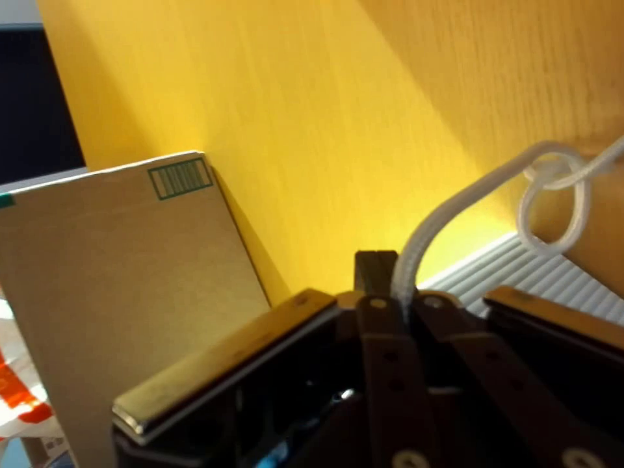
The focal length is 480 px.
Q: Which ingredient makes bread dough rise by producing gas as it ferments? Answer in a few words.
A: Yeast
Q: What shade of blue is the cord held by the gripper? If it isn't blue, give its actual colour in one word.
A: White
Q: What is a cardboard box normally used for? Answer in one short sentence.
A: It is used for packing, storing or shipping things.
Q: Work out how far the smooth yellow-orange wooden table at (x=305, y=97) is from the camera's viewpoint.
A: 0.466m.
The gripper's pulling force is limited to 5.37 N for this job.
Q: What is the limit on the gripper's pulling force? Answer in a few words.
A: 5.37 N
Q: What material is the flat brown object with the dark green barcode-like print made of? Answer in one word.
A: Cardboard
